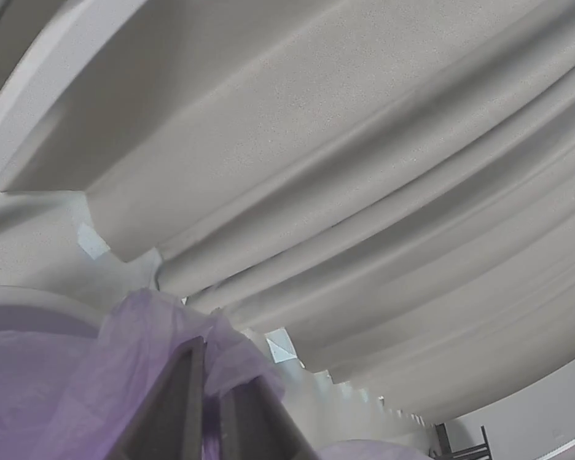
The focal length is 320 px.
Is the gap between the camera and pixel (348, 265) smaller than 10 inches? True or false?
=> False
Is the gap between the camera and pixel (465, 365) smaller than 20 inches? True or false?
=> False
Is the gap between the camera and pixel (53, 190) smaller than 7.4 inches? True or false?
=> False
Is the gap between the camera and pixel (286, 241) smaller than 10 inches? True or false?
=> False
